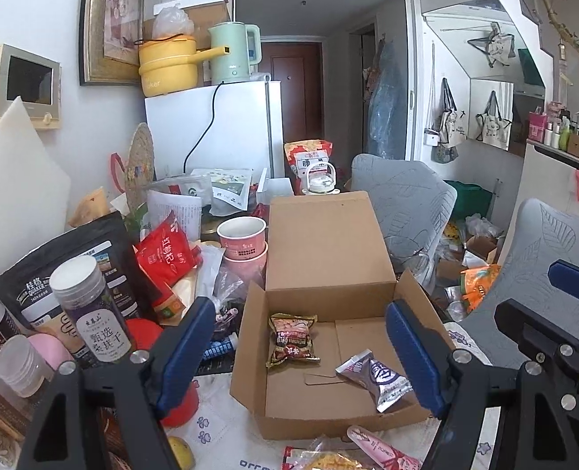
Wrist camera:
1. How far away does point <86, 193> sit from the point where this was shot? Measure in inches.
I'd say 22.1 in.
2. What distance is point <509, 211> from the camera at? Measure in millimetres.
About 1567 mm.
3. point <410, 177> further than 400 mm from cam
yes
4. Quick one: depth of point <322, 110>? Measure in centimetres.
The camera is 364.8 cm from point <322, 110>.
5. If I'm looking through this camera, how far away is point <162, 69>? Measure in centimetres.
73.0 cm from the camera.
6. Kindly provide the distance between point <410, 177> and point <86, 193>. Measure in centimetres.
Estimated: 90.9 cm.
